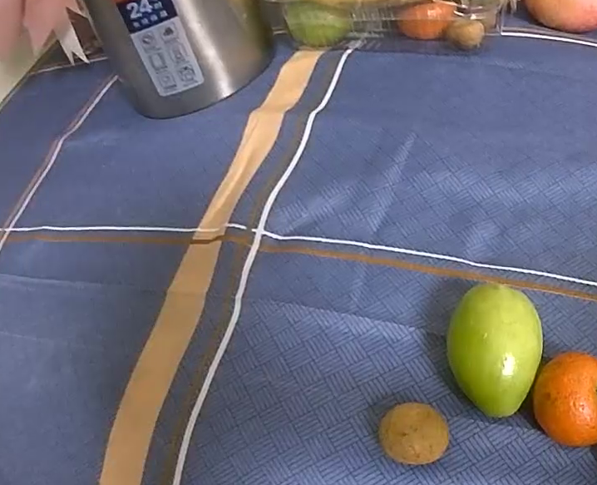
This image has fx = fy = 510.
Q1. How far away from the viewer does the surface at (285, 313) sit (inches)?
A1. About 9.5in

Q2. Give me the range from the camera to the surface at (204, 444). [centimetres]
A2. About 21.3cm

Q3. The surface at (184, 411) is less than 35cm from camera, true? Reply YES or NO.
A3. YES

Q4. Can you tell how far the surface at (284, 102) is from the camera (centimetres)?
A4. About 34.4cm

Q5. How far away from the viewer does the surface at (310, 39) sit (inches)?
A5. About 14.7in

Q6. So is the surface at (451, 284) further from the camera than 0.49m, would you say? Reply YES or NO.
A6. NO

